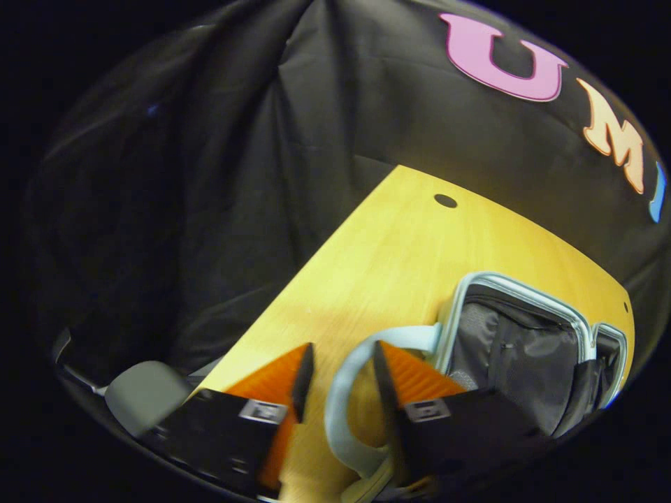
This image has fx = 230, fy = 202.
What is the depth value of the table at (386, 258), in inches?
roughly 10.8 inches
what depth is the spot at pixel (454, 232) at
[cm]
roughly 34.0 centimetres
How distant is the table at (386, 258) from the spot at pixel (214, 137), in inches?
roughly 17.8 inches
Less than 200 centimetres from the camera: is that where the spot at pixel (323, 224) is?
yep
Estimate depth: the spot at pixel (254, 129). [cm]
roughly 44.6 centimetres
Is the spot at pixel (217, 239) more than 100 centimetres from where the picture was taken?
nope
